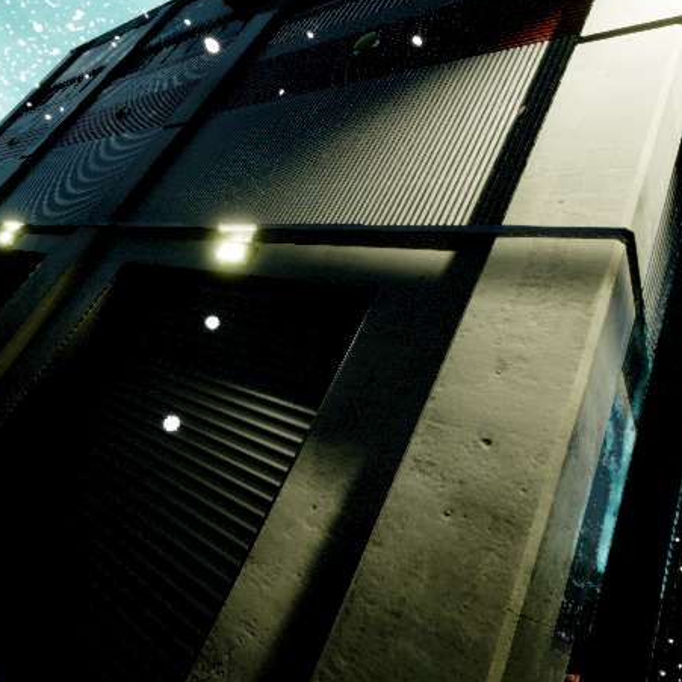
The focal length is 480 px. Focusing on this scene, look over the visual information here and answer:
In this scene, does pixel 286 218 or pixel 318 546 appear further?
pixel 286 218

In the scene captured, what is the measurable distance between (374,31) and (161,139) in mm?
4453

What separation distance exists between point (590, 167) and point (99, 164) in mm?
11019

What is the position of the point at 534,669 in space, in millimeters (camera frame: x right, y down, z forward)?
(1153, 1936, 2828)

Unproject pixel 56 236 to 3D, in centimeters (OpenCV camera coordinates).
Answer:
(-551, -207, 1009)

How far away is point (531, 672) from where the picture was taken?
110 inches

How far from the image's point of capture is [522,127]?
15.1 ft

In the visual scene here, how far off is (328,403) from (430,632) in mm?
1909

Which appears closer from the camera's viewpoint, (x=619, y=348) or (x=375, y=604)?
(x=375, y=604)

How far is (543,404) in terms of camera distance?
2.88 meters

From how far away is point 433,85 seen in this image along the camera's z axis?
587 cm

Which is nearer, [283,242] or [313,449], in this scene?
[313,449]

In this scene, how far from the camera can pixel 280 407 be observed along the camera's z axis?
487 cm

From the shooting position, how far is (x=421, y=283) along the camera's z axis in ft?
13.9

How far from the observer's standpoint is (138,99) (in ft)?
42.1

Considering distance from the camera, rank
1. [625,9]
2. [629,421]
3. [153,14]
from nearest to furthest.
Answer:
[625,9] < [629,421] < [153,14]

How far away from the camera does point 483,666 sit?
2399mm

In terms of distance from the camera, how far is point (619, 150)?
354 centimetres

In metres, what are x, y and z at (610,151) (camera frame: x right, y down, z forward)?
(2.14, -1.50, 3.58)

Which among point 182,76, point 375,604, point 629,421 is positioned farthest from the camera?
point 182,76

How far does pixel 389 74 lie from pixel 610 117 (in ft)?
12.3

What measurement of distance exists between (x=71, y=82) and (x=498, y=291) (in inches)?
877

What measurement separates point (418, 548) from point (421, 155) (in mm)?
4076
